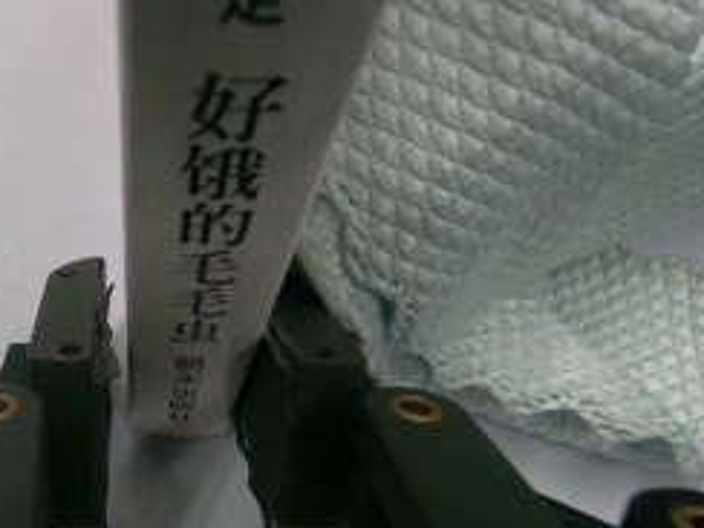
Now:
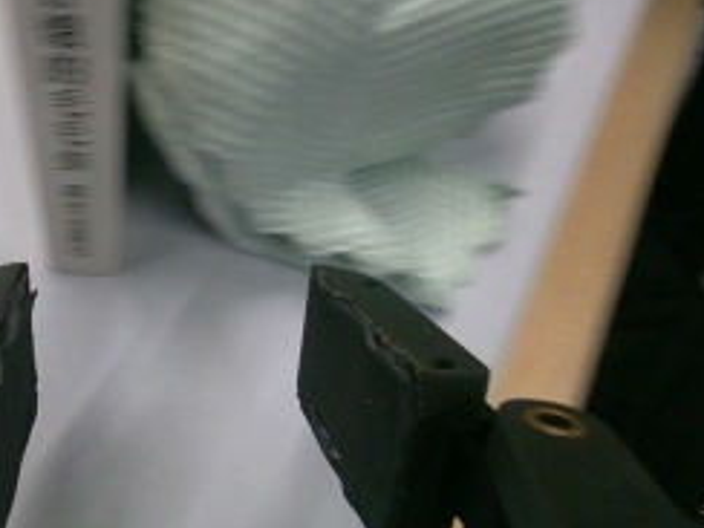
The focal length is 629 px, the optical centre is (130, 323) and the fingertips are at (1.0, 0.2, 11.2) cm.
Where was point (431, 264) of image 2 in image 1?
[683, 419]
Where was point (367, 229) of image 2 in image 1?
[592, 372]
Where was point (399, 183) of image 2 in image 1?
[615, 288]
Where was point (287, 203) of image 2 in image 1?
[479, 341]
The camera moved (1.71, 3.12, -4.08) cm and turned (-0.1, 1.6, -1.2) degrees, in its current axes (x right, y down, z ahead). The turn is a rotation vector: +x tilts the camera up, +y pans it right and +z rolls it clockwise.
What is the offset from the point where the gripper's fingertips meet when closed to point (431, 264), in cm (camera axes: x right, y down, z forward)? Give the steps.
Same point in image 1: (683, 419)
Lens distortion: small
Without the rotation = (683, 419) rotated by (0.1, -1.6, 1.2) degrees = (650, 427)
Parallax in x = 650 - 431 = 219 px
Pixels from centre = 650 - 130 = 520 px
Depth = (focal length · move right - pixels from centre · move ahead) / parallax = (629 · 1.71 - 520 · (-4.08)) / 219 = (1075.59 - (-2121.6)) / 219 = 3197.19 / 219 = 14.6 cm
Right of the camera = (x - centre x) · depth / focal length = (431 - 130) · 14.6 / 629 = 7.0 cm
Down from the camera = (y - centre y) · depth / focal length = (264 - 323) · 14.6 / 629 = -1.4 cm
Offset = (right, down, depth) - fingertips = (7.0, -1.4, 14.6) - (1.0, 0.2, 11.2) = (6.0, -1.6, 3.4) cm
Between the fingers? no
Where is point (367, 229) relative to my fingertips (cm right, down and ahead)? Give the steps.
Same point in image 1: (592, 372)
Lens distortion: small
Without the rotation = (592, 372) rotated by (0.1, -1.6, 1.2) degrees = (564, 379)
Parallax in x = 564 - 367 = 197 px
Pixels from centre = 564 - 130 = 434 px
Depth = (focal length · move right - pixels from centre · move ahead) / parallax = (629 · 1.71 - 434 · (-4.08)) / 197 = (1075.59 - (-1770.72)) / 197 = 2846.31 / 197 = 14.4 cm
Right of the camera = (x - centre x) · depth / focal length = (367 - 130) · 14.4 / 629 = 5.4 cm
Down from the camera = (y - centre y) · depth / focal length = (229 - 323) · 14.4 / 629 = -2.2 cm
Offset = (right, down, depth) - fingertips = (5.4, -2.2, 14.4) - (1.0, 0.2, 11.2) = (4.4, -2.4, 3.2) cm
Between the fingers? no
